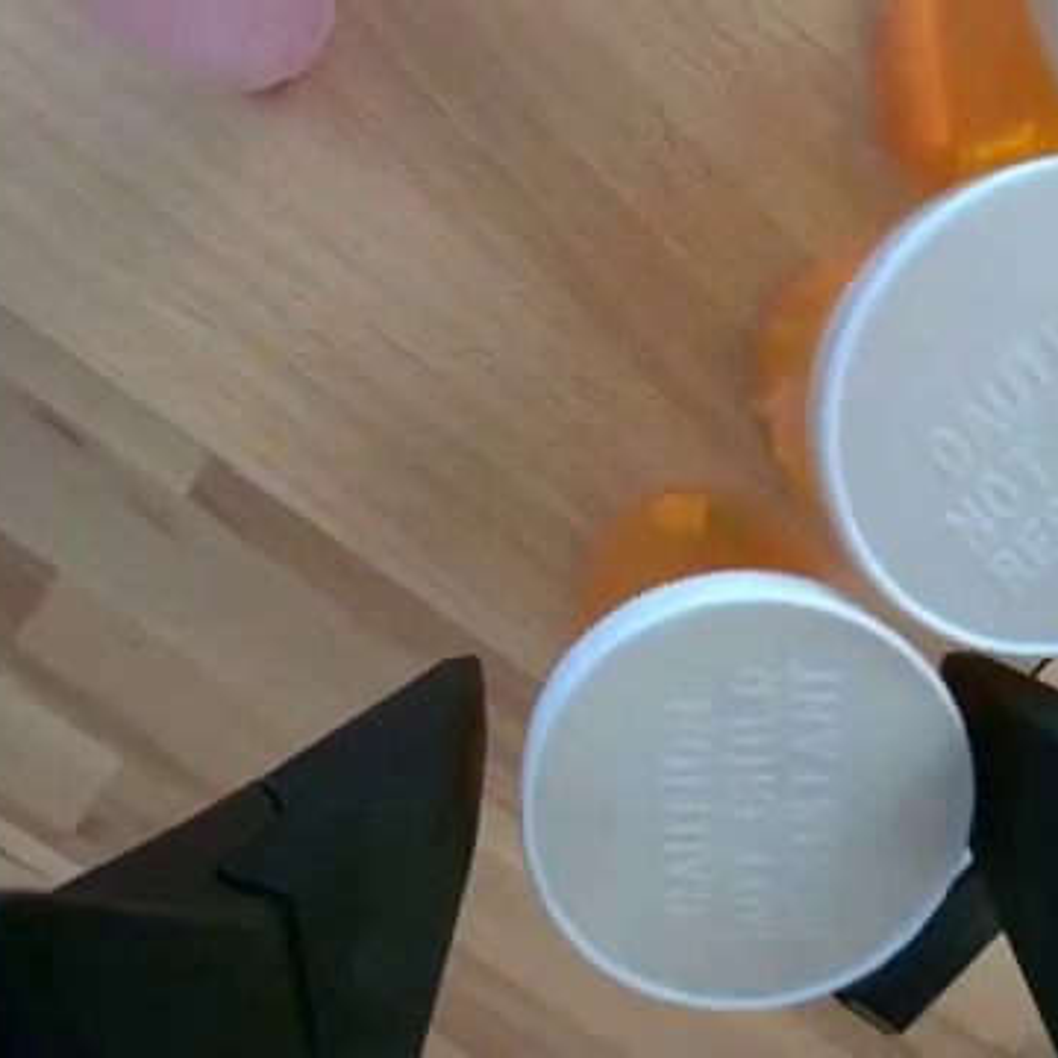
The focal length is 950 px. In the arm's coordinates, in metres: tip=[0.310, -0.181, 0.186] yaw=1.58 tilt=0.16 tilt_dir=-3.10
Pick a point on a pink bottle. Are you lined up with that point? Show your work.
Pink bottle: at (260, 54)
Where the gripper would land: (730, 691)
Error right in the picture ≈ -0.065 m
Error up in the picture ≈ 0.080 m
Picture right, in the arm's axes = (cos(yaw), sin(yaw)) = (cos(1.58), sin(1.58)) = (-0.009, 1.000)
Picture up, in the arm's axes = (-sin(yaw), cos(yaw)) = (-1.000, -0.009)
Move = error right · picture right + error up · picture up = -0.065 · (-0.009, 1.000) + 0.080 · (-1.000, -0.009) = (-0.079, -0.066) m
Goal = tip + move = (0.310, -0.181) + (-0.079, -0.066) = (0.231, -0.247) m
Length of the move = √((-0.079)² + (-0.066)²) = 0.103 m
Lined up (within 0.02 m)? 0.103 ≥ 0.02, so no
